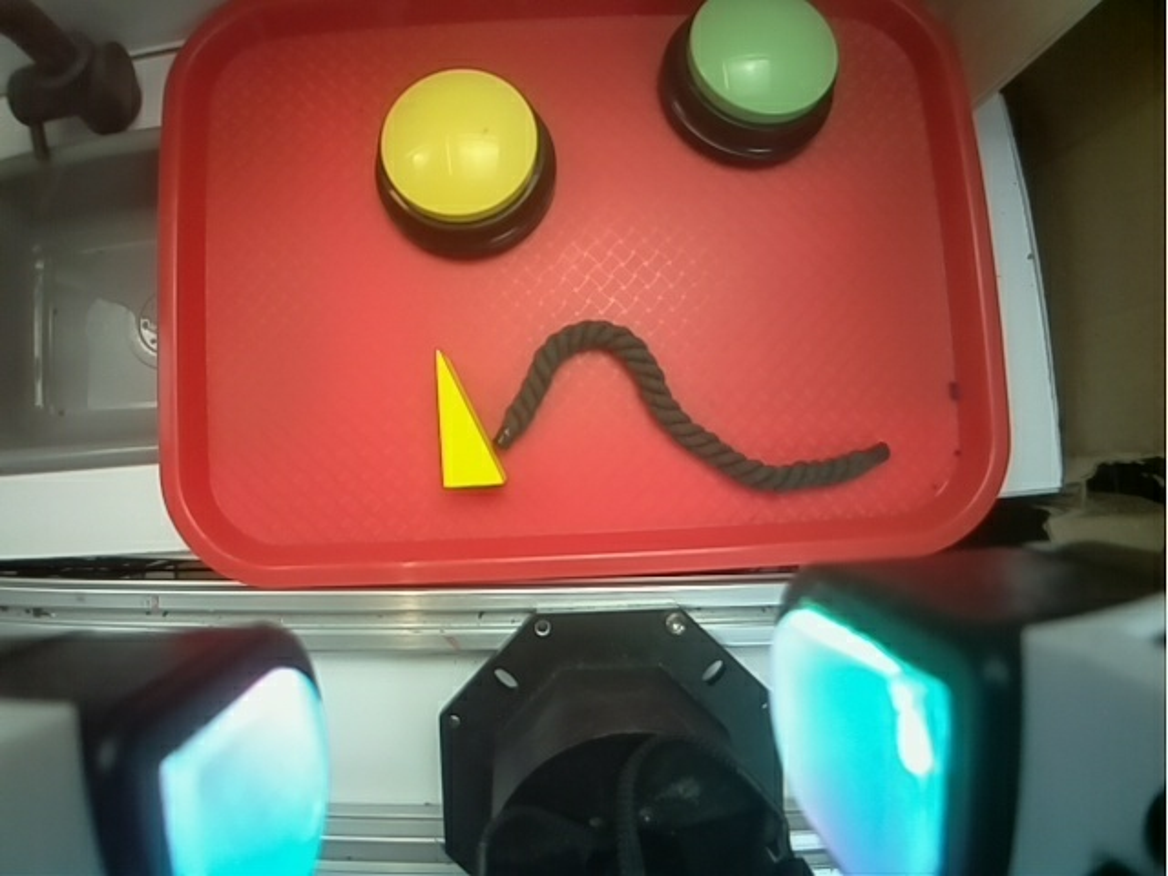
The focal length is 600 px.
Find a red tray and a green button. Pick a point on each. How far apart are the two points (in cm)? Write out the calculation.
Red tray: pixel (329, 530), depth ~ 29.8 cm
Green button: pixel (752, 72), depth ~ 27.1 cm
Gap across the image ~ 29.8 cm
Depth gap = 29.8 - 27.1 = 2.7 cm
Total distance = sqrt(gap across the image**2 + depth gap**2) = sqrt(29.8**2 + 2.7**2) = 29.9 cm
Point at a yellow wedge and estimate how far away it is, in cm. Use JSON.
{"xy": [464, 429], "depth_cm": 26.9}
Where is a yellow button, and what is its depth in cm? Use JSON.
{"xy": [464, 152], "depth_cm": 26.5}
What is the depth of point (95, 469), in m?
0.301
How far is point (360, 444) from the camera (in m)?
0.298
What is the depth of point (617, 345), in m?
0.288
